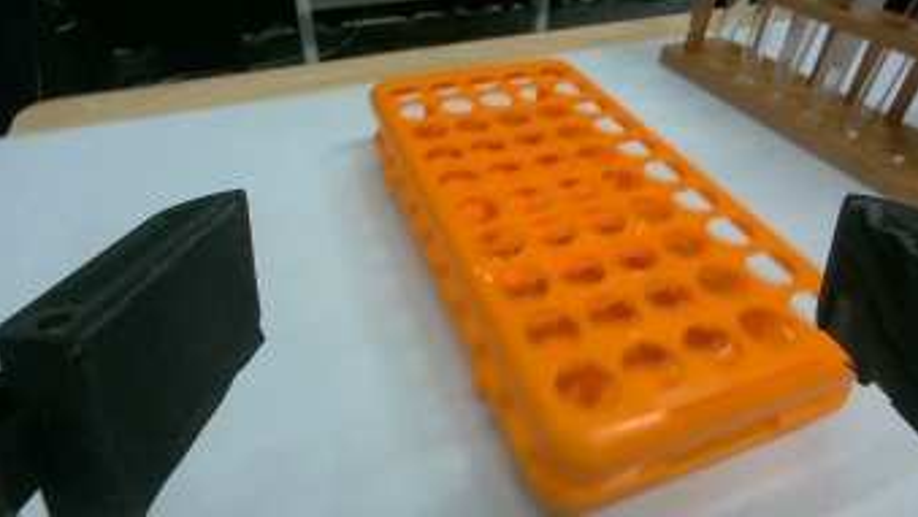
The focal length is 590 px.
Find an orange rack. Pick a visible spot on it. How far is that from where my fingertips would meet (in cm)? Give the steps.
Where the fingertips would meet: at (532, 232), depth ≈ 11.4 cm
Orange rack: at (624, 285), depth ≈ 20.6 cm
Ahead = object depth − fingertip depth = 20.6 − 11.4 = 9.2 cm
Right of the fingertips ≈ 4.0 cm
Down from the fingertips ≈ 2.5 cm
Distance = √(ahead² + right² + down²) = √(9.2² + 4.0² + 2.5²) = 10.3 cm
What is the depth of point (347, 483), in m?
0.20
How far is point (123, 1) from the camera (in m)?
1.71
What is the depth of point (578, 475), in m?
0.16
